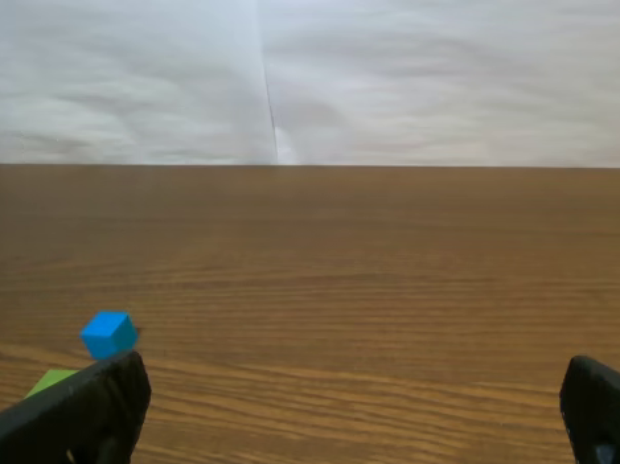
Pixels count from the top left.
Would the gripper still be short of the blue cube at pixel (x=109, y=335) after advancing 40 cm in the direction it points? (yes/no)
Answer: no
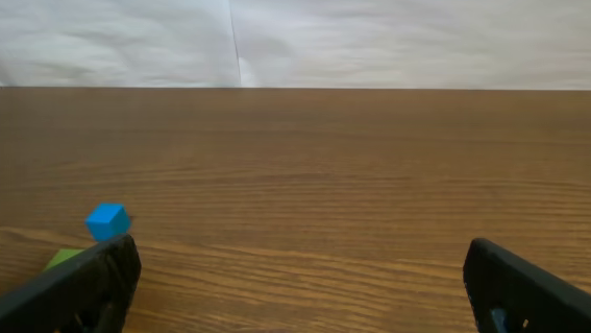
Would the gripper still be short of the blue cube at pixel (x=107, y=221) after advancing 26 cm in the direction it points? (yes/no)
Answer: no
